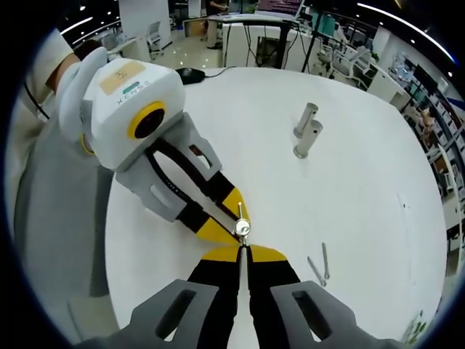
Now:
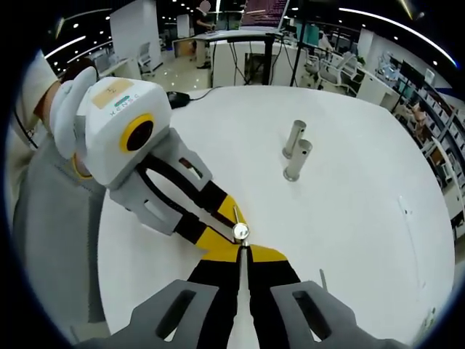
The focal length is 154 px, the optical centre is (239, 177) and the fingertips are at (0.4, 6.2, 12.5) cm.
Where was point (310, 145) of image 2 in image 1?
[321, 126]
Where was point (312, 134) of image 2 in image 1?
[322, 119]
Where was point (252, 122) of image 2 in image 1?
[265, 102]
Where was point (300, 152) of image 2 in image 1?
[311, 131]
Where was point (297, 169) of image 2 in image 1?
[307, 147]
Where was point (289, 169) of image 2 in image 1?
[299, 147]
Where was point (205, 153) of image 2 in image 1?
[215, 132]
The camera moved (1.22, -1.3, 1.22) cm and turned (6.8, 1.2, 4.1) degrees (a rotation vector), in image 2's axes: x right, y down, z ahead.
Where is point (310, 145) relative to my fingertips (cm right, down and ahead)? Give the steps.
Match in image 1: (321, 126)
Lens distortion: too large to triangulate
Depth by eye ≈ 17.4 cm
Right of the camera ≈ 8.8 cm
Down from the camera ≈ -4.1 cm
Offset = (right, down, depth) - fingertips = (8.8, -4.1, 17.4) - (0.4, 6.2, 12.5) = (8.4, -10.3, 4.9) cm
Would closing now pinch that exact spot? no
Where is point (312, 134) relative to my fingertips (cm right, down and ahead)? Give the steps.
Match in image 1: (322, 119)
Lens distortion: too large to triangulate
Depth by eye ≈ 28.9 cm
Right of the camera ≈ 15.3 cm
Down from the camera ≈ -9.0 cm
Offset = (right, down, depth) - fingertips = (15.3, -9.0, 28.9) - (0.4, 6.2, 12.5) = (14.9, -15.2, 16.4) cm
Would closing now pinch that exact spot? no
